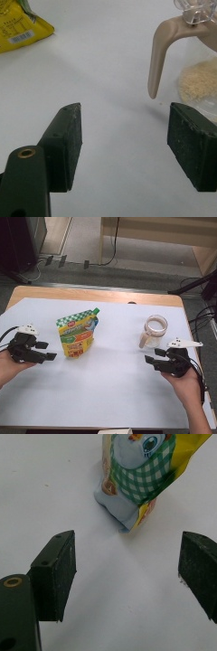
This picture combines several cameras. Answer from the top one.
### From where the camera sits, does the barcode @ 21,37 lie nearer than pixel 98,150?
nope

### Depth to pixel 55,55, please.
25.9 cm

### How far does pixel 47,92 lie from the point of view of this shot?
22.7 cm

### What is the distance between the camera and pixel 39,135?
19.8 cm

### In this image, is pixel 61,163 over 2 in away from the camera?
yep

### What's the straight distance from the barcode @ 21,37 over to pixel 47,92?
9.4 cm

